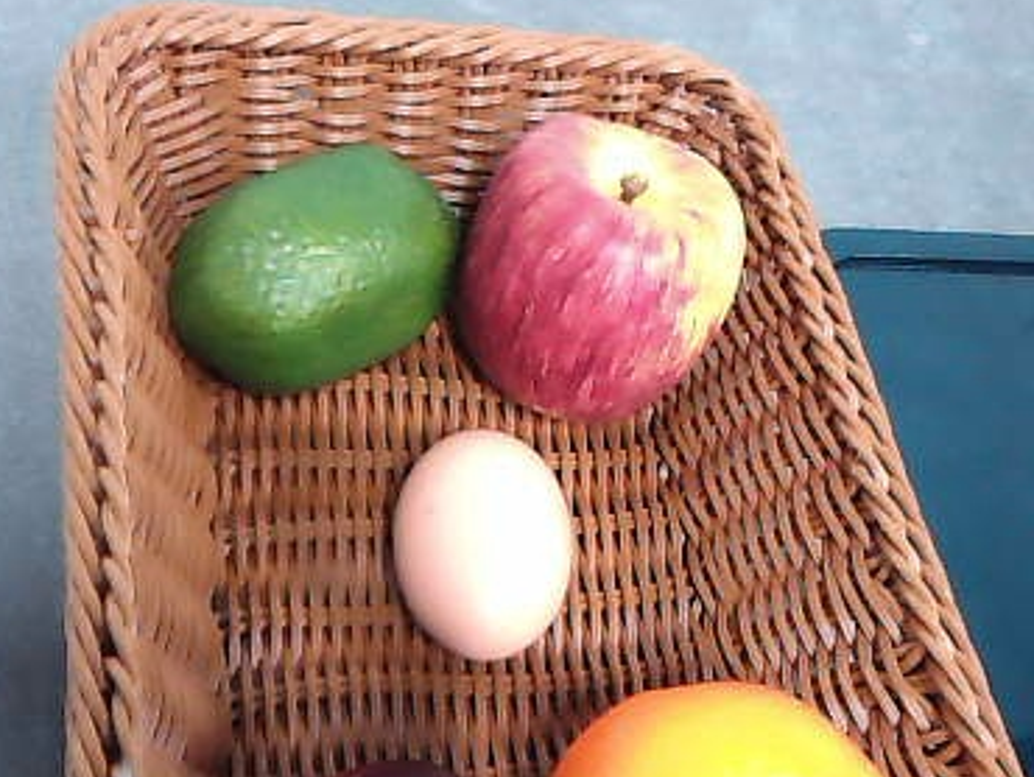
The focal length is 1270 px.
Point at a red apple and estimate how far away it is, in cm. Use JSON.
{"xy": [605, 244], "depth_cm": 30.3}
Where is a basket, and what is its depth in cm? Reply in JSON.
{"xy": [250, 661], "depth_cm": 30.7}
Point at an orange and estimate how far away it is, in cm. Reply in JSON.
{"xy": [747, 758], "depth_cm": 25.5}
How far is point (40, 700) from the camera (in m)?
0.30
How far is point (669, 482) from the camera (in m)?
0.36
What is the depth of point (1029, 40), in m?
0.52
